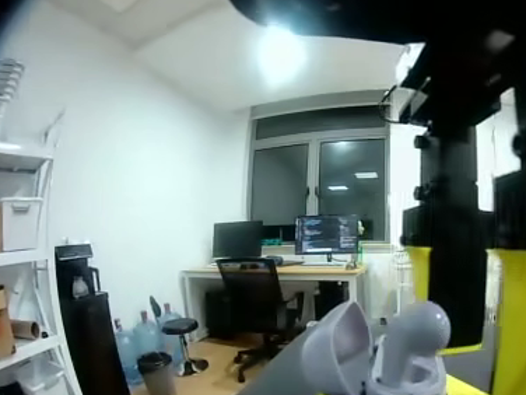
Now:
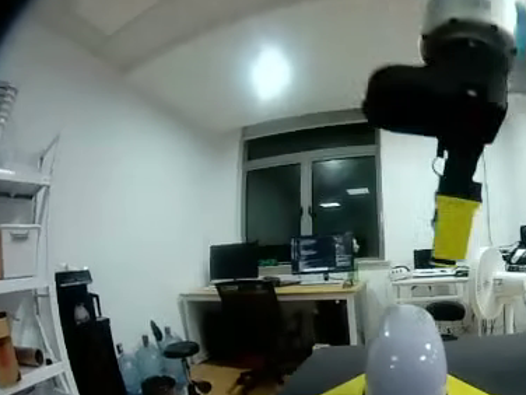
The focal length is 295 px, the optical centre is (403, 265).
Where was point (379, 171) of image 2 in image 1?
[388, 155]
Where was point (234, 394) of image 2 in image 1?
[231, 372]
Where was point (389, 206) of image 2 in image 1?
[396, 190]
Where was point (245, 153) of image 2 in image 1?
[253, 132]
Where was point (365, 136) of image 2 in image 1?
[375, 119]
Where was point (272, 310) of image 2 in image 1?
[273, 289]
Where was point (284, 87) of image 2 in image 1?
[295, 68]
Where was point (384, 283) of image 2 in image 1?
[387, 267]
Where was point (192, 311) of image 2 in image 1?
[193, 288]
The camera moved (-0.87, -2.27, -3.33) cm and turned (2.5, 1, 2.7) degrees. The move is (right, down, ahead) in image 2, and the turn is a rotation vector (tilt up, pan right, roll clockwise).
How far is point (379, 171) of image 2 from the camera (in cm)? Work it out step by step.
Same point in image 1: (388, 155)
Lens distortion: too large to triangulate
Estimated depth: about 288.1 cm
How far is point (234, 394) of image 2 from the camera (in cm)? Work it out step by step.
Same point in image 1: (231, 372)
Lens distortion: too large to triangulate
Estimated depth: about 178.8 cm
